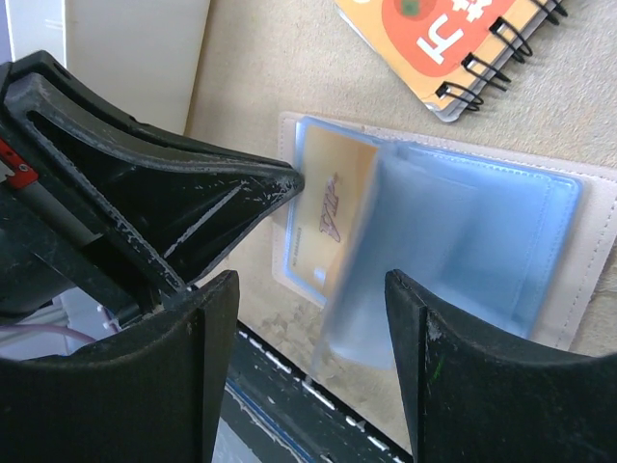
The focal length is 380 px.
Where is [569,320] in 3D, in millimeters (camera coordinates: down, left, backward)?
(31, -93, -137)

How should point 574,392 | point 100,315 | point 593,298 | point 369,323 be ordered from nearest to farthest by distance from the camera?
1. point 574,392
2. point 593,298
3. point 369,323
4. point 100,315

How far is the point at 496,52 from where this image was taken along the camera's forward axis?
12.1cm

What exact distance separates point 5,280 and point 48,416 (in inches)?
4.56

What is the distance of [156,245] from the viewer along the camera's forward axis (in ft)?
0.536

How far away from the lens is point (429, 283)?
167 millimetres

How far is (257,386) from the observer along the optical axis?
0.294 meters

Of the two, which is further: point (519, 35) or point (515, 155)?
point (515, 155)

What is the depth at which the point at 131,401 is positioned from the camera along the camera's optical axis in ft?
0.204

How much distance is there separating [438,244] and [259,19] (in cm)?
15.2

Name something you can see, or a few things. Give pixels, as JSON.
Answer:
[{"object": "loose clear sleeve", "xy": [463, 241]}]

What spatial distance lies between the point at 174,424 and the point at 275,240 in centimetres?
16.4

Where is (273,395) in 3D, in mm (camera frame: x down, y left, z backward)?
(119, 31, -282)

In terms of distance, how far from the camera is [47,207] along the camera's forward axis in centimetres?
12.4

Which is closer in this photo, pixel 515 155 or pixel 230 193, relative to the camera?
pixel 515 155

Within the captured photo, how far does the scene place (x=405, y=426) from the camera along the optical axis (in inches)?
8.10

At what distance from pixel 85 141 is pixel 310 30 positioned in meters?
0.118

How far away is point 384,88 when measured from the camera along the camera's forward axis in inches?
6.47
